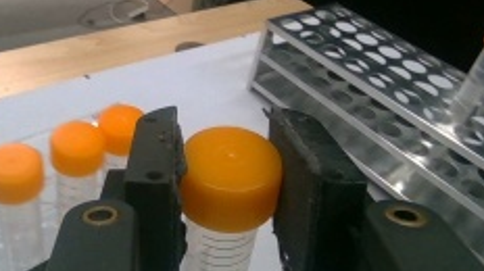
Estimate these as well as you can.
Q1. Does a 3 centimeters opening suffice to grasp the smooth matt orange cap at pixel (78, 142) across its width? True or false?
A1. True.

Q2. Tell me which of the smooth matt orange cap at pixel (78, 142) and the orange-capped tube at pixel (230, 182) sits nearer to the lens.
A2. orange-capped tube

